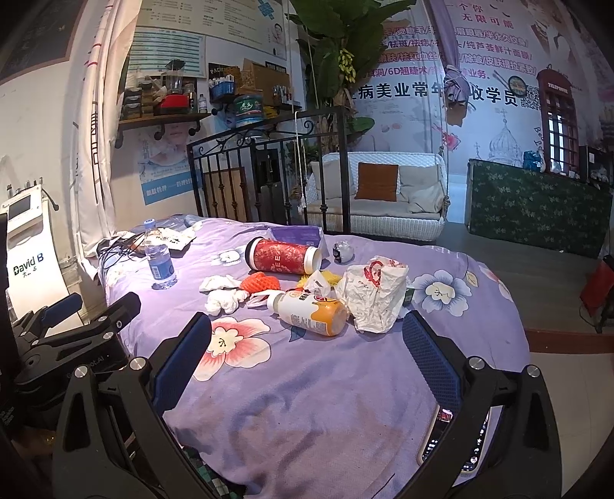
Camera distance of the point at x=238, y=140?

1.29 m

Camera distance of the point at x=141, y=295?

0.49 m

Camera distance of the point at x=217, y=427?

0.21 m

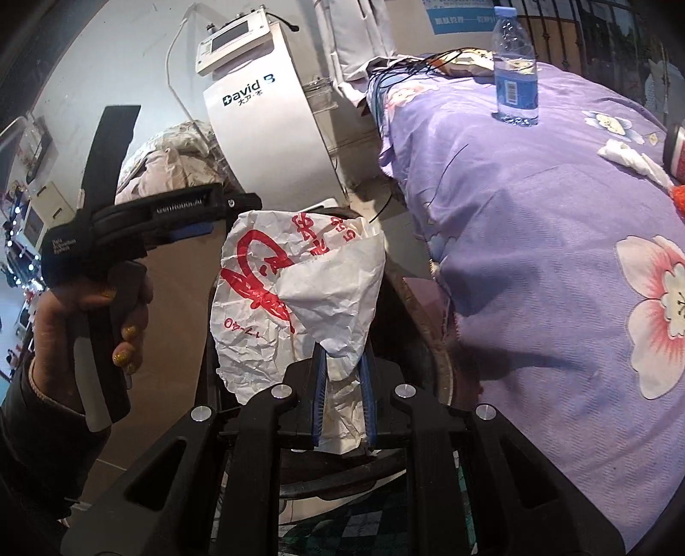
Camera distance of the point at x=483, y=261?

0.20 m

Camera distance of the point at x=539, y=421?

0.10 m

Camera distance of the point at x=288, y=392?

0.07 m

